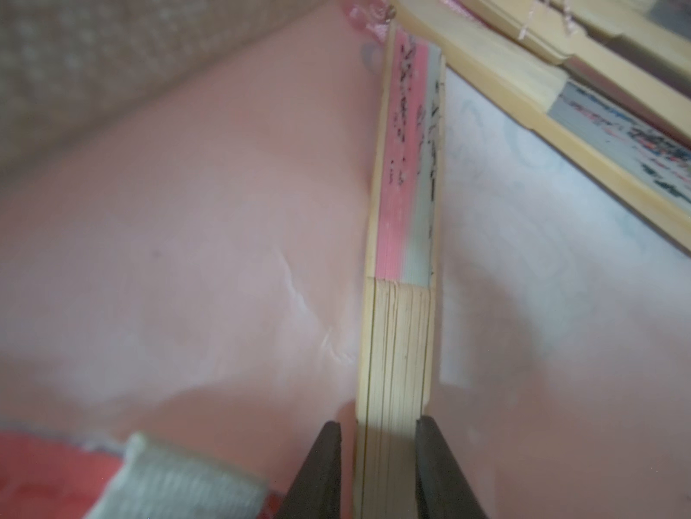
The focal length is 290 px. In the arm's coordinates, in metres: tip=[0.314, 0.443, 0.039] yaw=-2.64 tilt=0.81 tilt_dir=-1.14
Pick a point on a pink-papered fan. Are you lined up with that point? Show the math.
Pink-papered fan: pixel (399, 350)
Spot straight below the gripper: (359, 433)
Error right in the image ≈ 0.013 m
Error up in the image ≈ 0.025 m
Image right, in the arm's axes = (cos(yaw), sin(yaw)) = (cos(-2.64), sin(-2.64)) = (-0.877, -0.481)
Image up, in the arm's axes = (-sin(yaw), cos(yaw)) = (0.481, -0.877)
Move = error right × image right + error up × image up = 0.013 × (-0.877, -0.481) + 0.025 × (0.481, -0.877) = (0.001, -0.028) m
Goal = tip + move = (0.314, 0.443) + (0.001, -0.028) = (0.315, 0.415) m
Distance to move = √(0.001² + (-0.028)²) = 0.028 m
Lined up (within 0.02 m)? 0.028 ≥ 0.02, so no
